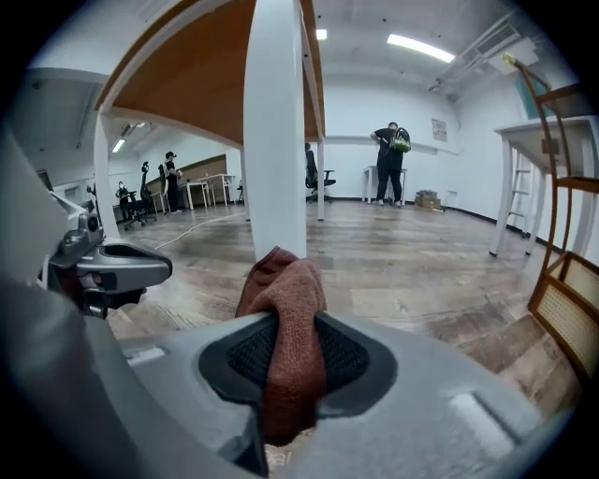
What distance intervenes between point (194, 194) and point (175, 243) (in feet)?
13.86

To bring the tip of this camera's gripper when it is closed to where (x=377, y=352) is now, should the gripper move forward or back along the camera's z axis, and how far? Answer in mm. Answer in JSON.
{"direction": "back", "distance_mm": 49}

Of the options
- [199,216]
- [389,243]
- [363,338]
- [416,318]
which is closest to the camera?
[363,338]

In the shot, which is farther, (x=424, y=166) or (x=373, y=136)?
(x=424, y=166)

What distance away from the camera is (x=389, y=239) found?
2.398 feet

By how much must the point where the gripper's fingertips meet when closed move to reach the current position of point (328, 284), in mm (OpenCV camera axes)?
(84, 78, 297)

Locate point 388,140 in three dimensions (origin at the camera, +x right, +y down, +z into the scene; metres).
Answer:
(1.439, -1.656, 1.829)

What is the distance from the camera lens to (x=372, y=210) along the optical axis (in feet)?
5.69

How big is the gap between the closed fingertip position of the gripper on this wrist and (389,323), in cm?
28.3

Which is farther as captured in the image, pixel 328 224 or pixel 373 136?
pixel 373 136

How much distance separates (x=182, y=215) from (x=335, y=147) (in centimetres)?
342.4

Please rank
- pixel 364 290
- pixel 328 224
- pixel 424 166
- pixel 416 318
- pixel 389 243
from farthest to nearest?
1. pixel 424 166
2. pixel 328 224
3. pixel 389 243
4. pixel 364 290
5. pixel 416 318

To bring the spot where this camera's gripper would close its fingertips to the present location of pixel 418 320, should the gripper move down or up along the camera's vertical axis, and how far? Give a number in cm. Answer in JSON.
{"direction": "down", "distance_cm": 13.2}

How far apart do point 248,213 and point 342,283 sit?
1.19 meters

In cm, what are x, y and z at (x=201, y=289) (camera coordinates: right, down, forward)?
(-30.7, 15.0, 36.7)

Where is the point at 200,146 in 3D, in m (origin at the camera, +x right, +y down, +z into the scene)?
(-2.934, -2.741, 3.124)

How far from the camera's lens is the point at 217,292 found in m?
0.36

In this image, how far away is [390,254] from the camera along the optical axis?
0.56 meters

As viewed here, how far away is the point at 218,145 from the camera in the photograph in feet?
10.06

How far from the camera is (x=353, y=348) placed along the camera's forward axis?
0.07 meters

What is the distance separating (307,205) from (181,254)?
6.470 ft

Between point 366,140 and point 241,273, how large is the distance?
3559mm

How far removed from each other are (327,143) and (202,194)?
149.36 inches

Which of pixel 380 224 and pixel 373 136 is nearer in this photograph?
pixel 380 224

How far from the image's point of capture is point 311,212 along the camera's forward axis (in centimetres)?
162.3

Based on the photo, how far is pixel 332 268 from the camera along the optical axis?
49.2cm

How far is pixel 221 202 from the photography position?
369.0 cm
